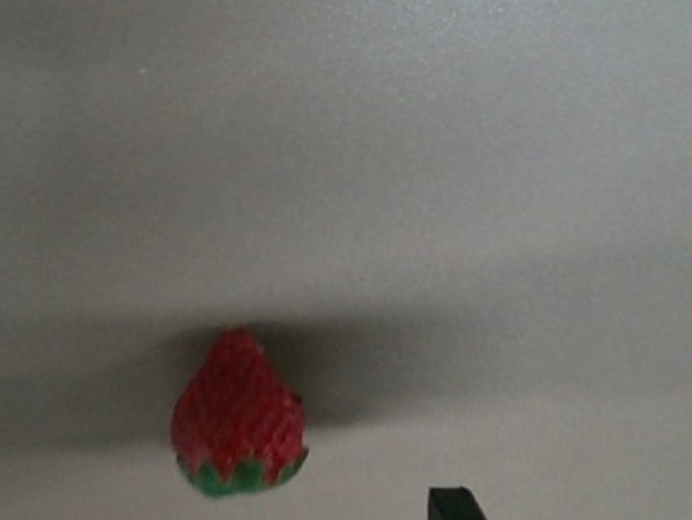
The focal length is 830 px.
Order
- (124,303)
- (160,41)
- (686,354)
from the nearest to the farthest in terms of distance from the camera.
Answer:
(160,41) → (124,303) → (686,354)

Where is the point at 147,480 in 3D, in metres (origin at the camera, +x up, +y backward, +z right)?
(-0.057, -0.211, -0.051)

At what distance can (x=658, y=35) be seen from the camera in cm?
18.7

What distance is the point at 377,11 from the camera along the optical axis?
6.90 inches

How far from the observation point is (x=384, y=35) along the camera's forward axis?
177 millimetres

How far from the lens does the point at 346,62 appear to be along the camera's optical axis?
17.8 cm

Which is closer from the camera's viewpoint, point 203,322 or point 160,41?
point 160,41

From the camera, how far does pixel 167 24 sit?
0.169 metres

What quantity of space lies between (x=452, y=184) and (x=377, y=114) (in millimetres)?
24

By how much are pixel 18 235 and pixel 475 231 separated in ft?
0.349

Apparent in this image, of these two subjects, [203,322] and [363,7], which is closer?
[363,7]

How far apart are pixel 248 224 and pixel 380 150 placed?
34 mm

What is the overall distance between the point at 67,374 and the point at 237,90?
0.081 meters

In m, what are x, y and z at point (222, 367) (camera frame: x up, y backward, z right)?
(-0.025, -0.190, -0.029)

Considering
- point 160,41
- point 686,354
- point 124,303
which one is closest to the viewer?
point 160,41

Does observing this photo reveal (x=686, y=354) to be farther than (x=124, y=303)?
Yes

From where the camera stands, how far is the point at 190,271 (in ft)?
0.627

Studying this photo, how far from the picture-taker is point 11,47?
16.6cm

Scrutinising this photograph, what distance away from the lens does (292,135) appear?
0.183m

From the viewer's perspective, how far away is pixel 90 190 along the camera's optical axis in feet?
0.592

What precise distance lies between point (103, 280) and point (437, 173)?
8.1cm

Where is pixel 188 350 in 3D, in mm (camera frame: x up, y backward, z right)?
(-22, -199, -39)

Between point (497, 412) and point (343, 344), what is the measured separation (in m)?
0.044
